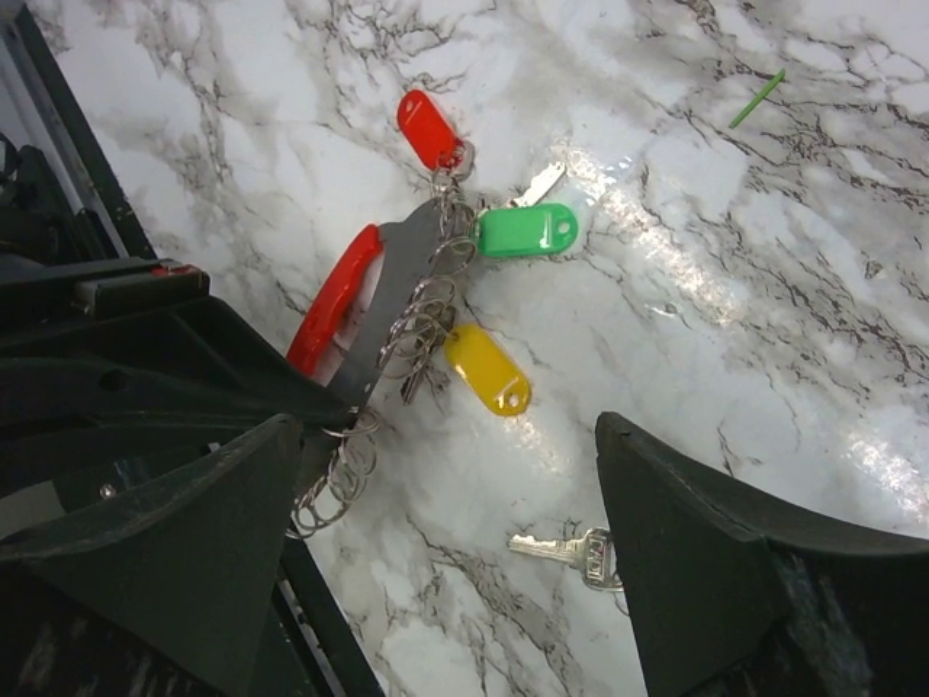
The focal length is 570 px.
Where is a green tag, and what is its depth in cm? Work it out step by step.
Pixel: (543, 228)
Opposite edges: (476, 232), (576, 227)
Size in the image = √((576 − 476)² + (232 − 227)²) = 100 px
Physical size ≈ 4.4 cm
Depth = focal length × physical size / size in the image = 570 × 4.4 / 100 = 25.1 cm
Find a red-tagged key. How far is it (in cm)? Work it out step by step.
Pixel: (424, 127)
Opposite edges: (411, 144), (445, 120)
Size in the image = √((445 − 411)² + (144 − 120)²) = 42 px
Physical size ≈ 2.2 cm
Depth = focal length × physical size / size in the image = 570 × 2.2 / 42 = 29.9 cm
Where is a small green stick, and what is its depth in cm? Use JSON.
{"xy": [772, 83], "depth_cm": 22.2}
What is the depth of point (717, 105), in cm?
23.0
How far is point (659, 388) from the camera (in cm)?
22.9
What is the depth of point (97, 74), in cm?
42.2
